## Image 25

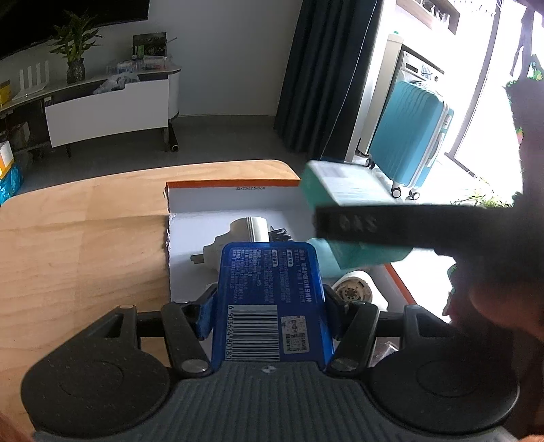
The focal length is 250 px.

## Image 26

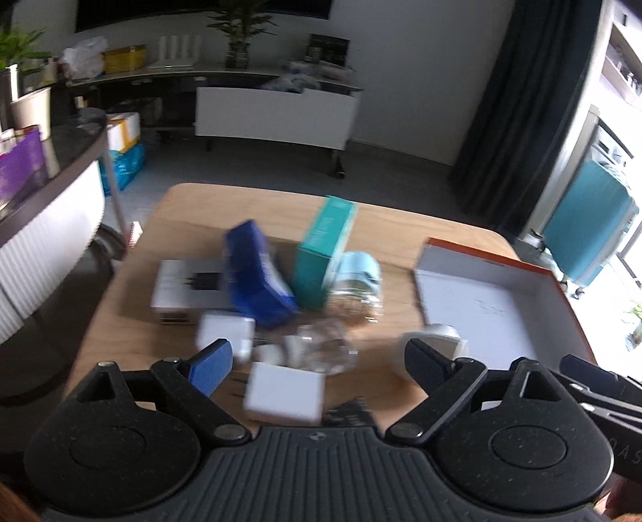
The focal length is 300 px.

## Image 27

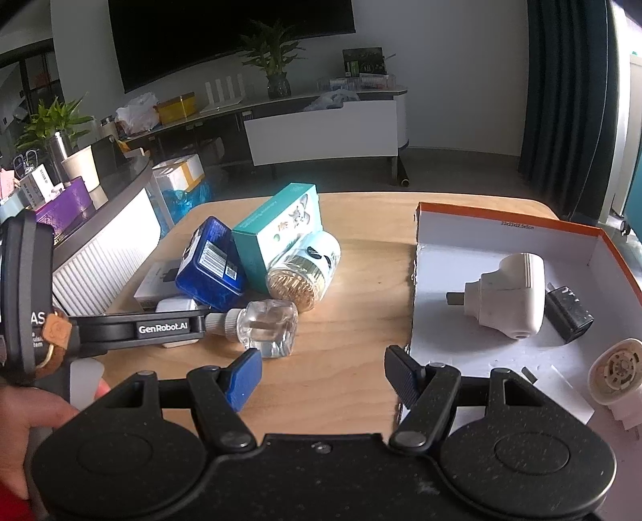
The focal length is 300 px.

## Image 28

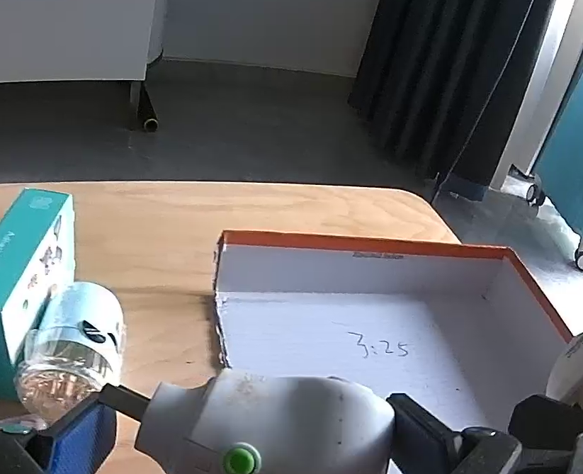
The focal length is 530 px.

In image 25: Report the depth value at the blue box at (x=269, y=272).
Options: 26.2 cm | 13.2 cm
13.2 cm
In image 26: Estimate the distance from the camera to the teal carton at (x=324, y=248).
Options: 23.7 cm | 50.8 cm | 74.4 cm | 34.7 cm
23.7 cm
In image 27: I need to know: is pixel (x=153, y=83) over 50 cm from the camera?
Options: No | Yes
Yes
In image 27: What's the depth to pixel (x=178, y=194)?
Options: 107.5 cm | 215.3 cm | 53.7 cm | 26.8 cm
107.5 cm
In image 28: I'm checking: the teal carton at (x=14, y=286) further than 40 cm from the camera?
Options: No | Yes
No
